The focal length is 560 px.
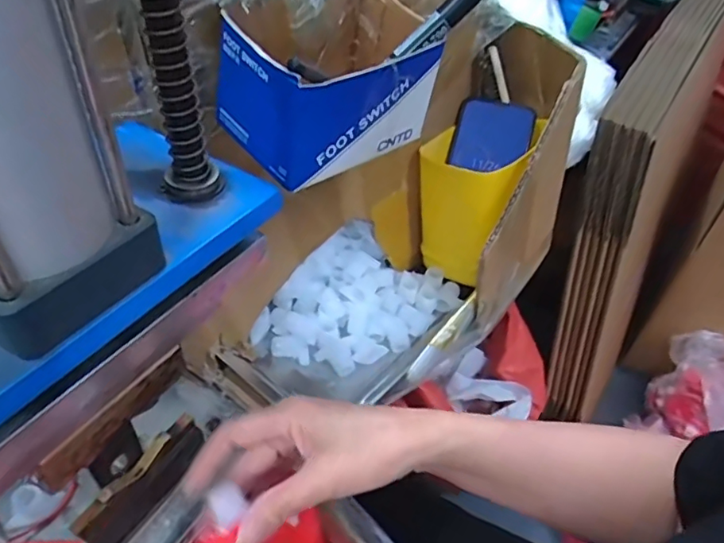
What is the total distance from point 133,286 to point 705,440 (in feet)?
1.22

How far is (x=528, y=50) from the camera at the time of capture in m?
0.56

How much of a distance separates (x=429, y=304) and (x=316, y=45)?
0.26m

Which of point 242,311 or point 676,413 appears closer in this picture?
point 242,311

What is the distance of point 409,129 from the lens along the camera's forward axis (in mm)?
386

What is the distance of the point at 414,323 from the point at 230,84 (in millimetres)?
288

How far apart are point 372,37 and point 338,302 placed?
23.0cm

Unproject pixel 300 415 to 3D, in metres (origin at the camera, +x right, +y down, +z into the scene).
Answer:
(-0.037, 0.086, 0.335)

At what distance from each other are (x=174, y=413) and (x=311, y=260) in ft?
0.59

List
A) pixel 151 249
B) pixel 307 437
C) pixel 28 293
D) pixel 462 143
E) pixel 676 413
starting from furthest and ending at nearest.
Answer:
pixel 676 413
pixel 462 143
pixel 307 437
pixel 151 249
pixel 28 293

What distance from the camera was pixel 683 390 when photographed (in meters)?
1.15

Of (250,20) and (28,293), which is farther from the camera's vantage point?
(250,20)

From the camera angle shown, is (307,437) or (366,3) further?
(366,3)

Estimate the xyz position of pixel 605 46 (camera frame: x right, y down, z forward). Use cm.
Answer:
(48.5, -44.7, 112.7)

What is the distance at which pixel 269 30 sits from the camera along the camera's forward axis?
1.175ft

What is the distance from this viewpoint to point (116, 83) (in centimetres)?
34.4

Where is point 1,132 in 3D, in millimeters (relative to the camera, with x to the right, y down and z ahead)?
(-119, -46, 190)

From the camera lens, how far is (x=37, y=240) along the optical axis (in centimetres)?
21.3

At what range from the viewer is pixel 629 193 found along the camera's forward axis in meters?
0.78

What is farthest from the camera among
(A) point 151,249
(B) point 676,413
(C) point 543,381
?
(B) point 676,413

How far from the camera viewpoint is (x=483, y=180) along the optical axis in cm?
50.7

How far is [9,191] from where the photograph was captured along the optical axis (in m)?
0.20

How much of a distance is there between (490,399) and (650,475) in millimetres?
642
